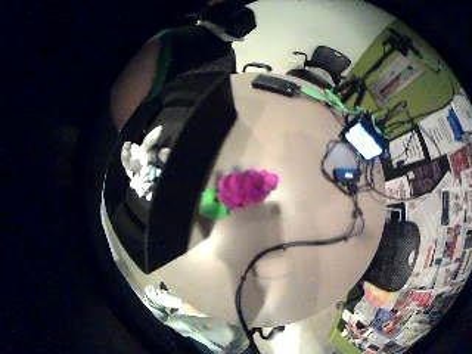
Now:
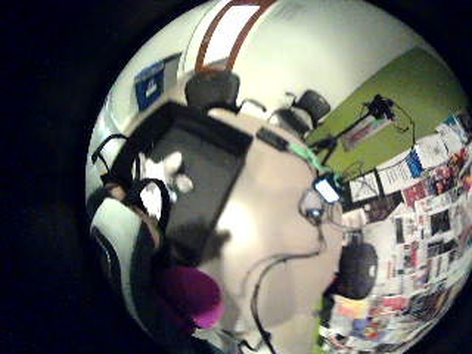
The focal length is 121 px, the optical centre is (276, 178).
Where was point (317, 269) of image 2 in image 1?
[349, 258]
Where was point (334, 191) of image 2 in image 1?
[373, 140]
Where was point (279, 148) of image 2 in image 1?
[286, 94]
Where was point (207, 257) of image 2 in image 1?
[196, 239]
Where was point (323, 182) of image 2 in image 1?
[357, 127]
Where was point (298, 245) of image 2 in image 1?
[323, 226]
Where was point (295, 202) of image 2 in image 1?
[317, 163]
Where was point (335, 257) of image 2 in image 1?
[374, 240]
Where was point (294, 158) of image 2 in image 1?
[310, 105]
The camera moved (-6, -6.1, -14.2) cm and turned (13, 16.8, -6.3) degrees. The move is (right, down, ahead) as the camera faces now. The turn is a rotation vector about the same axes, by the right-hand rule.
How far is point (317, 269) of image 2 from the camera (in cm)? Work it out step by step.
In image 1: (349, 258)
Lens distortion: too large to triangulate
Depth by eye ≈ 38.6 cm
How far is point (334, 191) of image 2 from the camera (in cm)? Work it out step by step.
In image 1: (373, 140)
Lens distortion: too large to triangulate
Depth by eye ≈ 46.6 cm
